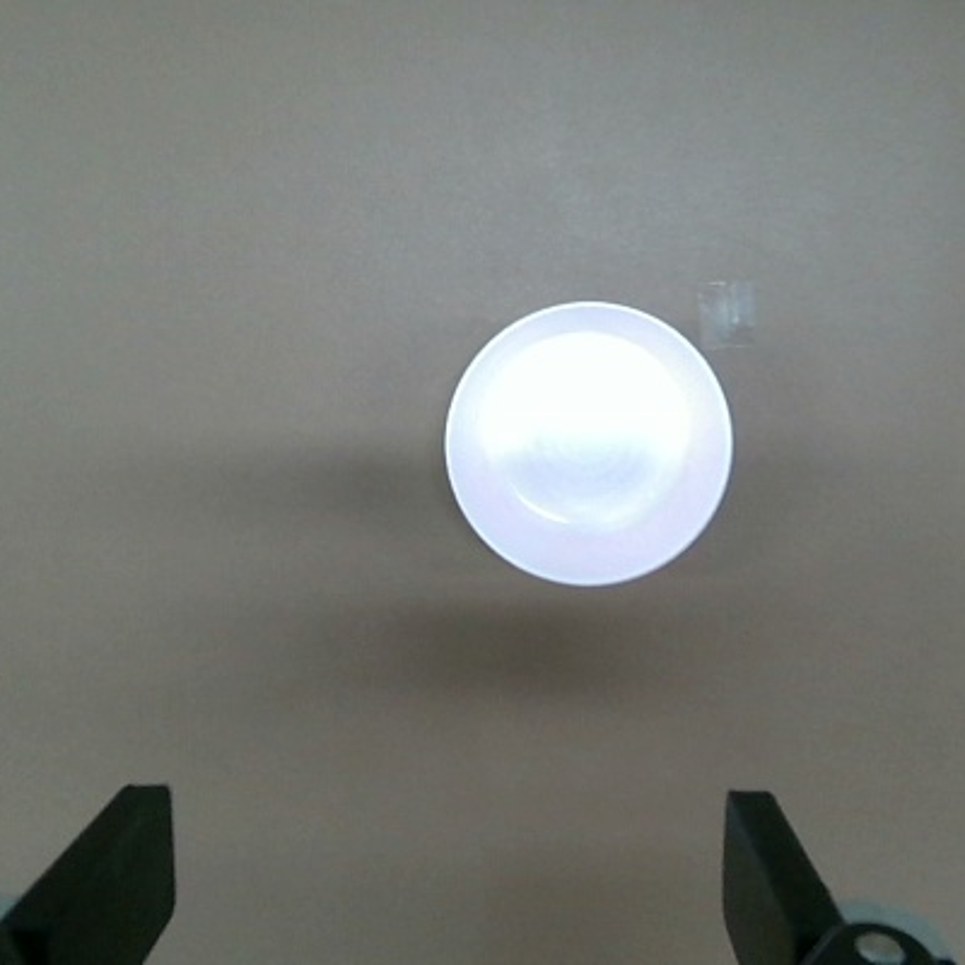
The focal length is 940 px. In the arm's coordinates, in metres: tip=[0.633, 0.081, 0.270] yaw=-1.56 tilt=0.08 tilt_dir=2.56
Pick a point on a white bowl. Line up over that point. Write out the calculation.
White bowl: at (587, 425)
Spot straight below the gripper: (516, 497)
Offset right in the picture: about 0.033 m
Offset up in the picture: about 0.032 m
Picture right, in the arm's axes = (cos(yaw), sin(yaw)) = (cos(-1.56), sin(-1.56)) = (0.011, -1.000)
Picture up, in the arm's axes = (-sin(yaw), cos(yaw)) = (1.000, 0.011)
Move = offset right * picture right + offset up * picture up = 0.033 * (0.011, -1.000) + 0.032 * (1.000, 0.011) = (0.032, -0.033) m
Target = tip + move = (0.633, 0.081) + (0.032, -0.033) = (0.665, 0.048) m
Length of the move = sqrt(0.032^2 + (-0.033)^2) = 0.046 m
Already lined up (within 0.02 m)? 0.046 >= 0.02, so no
